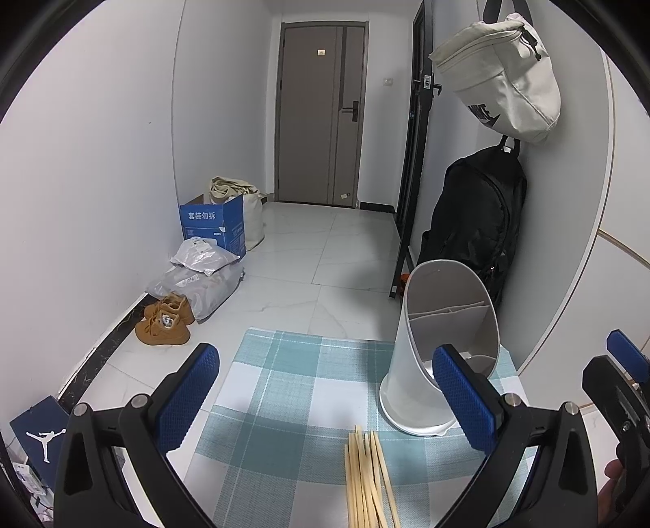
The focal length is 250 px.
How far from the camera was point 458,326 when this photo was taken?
0.23m

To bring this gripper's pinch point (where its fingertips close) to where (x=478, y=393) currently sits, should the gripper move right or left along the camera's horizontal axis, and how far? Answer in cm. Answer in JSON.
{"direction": "right", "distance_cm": 5.2}

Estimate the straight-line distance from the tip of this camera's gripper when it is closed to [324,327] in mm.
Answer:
882

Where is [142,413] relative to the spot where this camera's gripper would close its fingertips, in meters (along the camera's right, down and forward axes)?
(-0.055, 0.007, -0.078)

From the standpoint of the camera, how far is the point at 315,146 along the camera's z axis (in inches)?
86.27

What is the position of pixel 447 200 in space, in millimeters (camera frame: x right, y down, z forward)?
(275, -174, 493)

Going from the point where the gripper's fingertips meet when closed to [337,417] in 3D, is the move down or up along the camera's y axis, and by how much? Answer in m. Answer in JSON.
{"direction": "down", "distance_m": 0.132}

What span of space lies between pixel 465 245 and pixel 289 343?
13.97 inches

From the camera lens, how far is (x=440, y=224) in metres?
0.53

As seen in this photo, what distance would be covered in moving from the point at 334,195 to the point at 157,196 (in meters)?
1.79

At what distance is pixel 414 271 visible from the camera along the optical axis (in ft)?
0.75

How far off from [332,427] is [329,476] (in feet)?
0.21

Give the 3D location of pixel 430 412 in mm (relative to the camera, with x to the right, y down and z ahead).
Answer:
(105, 134, 208)

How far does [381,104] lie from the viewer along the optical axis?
1.87m

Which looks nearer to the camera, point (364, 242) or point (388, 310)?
point (388, 310)

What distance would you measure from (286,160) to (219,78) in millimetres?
1211

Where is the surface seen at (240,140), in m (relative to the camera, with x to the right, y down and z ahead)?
(-0.657, -1.076, 1.672)

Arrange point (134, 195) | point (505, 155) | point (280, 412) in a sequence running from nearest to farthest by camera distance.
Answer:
point (280, 412), point (505, 155), point (134, 195)

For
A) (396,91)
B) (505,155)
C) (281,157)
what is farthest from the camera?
(281,157)

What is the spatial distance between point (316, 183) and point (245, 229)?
121.8 cm

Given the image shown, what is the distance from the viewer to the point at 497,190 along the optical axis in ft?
1.14

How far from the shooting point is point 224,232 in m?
1.18

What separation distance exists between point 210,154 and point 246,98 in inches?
27.65

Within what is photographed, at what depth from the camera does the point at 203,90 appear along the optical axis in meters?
1.03

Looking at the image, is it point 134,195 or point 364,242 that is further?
point 364,242

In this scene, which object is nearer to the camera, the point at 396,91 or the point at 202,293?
the point at 202,293

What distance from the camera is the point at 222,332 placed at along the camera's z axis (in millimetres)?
924
